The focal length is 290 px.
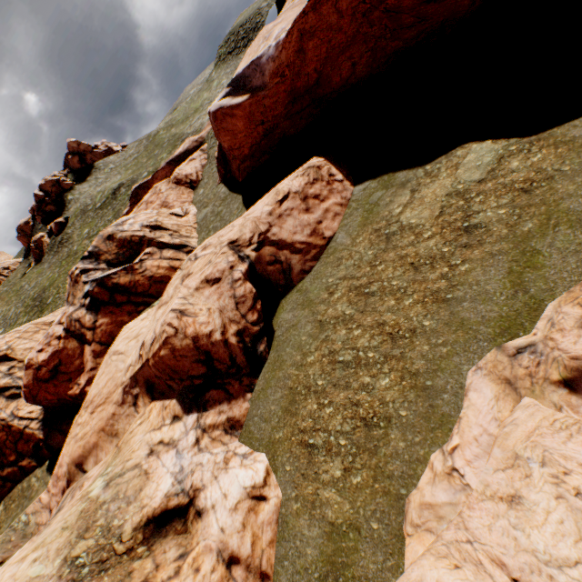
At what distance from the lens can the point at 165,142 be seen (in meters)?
50.9

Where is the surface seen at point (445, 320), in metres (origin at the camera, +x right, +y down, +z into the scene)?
(5.00, 0.96, 9.44)

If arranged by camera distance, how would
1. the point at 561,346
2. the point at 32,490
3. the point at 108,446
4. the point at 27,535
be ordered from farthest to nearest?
1. the point at 32,490
2. the point at 27,535
3. the point at 108,446
4. the point at 561,346

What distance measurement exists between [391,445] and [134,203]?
42.3 m

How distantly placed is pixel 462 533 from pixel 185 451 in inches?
359

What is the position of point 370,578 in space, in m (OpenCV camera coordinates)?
(2.01, 7.26, 7.34)

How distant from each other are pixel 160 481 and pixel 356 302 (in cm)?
973

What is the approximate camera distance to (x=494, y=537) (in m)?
5.22

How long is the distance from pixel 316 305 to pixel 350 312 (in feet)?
5.84

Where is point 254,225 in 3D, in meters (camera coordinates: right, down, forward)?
(-1.95, -3.44, 15.38)

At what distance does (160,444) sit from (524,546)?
1126 centimetres

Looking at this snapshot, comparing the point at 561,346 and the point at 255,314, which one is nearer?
the point at 561,346

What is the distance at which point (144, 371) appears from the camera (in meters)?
13.6

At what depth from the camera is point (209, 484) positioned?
10078 millimetres

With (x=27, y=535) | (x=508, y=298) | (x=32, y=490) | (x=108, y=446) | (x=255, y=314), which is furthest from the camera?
(x=32, y=490)

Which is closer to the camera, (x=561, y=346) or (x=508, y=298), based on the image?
(x=561, y=346)

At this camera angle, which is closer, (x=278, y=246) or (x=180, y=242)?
(x=278, y=246)

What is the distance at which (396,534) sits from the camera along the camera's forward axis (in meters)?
7.48

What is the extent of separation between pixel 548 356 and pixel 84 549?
13267 mm

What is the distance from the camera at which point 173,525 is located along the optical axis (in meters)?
9.71

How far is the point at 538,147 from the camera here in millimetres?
10398

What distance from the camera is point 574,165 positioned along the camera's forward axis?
937 centimetres

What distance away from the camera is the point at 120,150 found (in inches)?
2579
